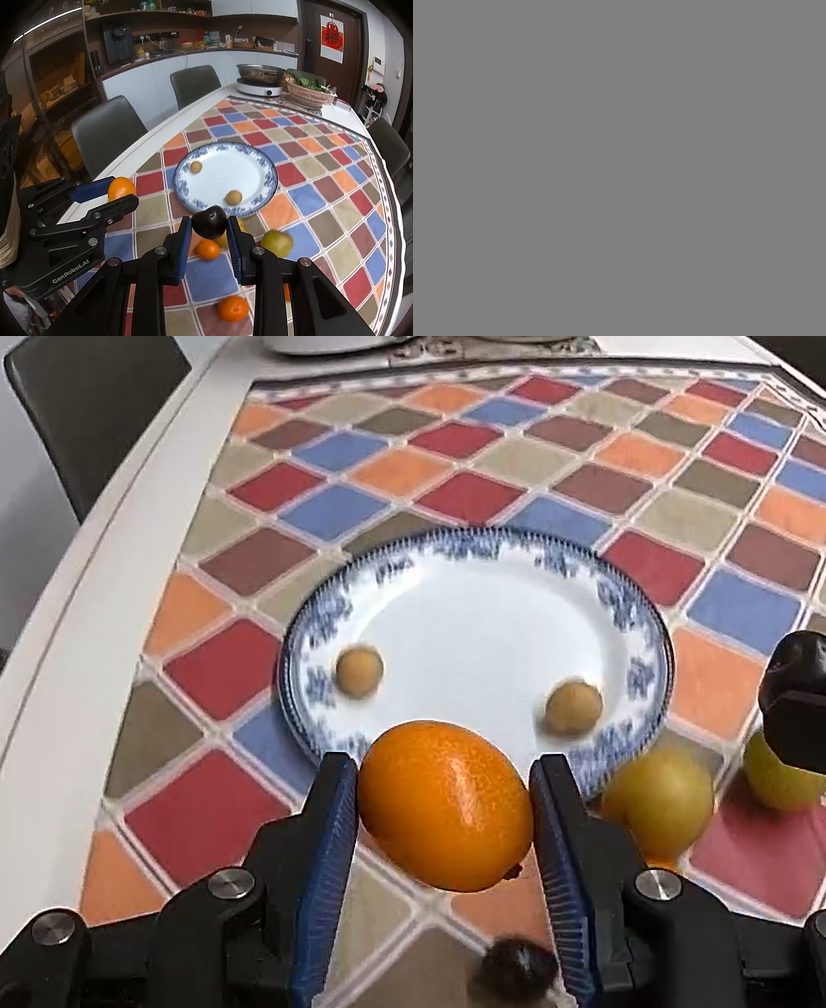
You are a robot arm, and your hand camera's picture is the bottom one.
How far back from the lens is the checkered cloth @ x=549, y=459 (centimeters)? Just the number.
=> 50.0
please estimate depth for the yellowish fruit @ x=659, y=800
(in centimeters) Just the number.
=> 22.8
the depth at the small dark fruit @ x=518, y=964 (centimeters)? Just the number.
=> 20.8
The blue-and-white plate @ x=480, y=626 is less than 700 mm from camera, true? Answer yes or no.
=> yes
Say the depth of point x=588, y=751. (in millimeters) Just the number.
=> 285
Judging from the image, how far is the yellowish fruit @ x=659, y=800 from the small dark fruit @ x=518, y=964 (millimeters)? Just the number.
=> 85
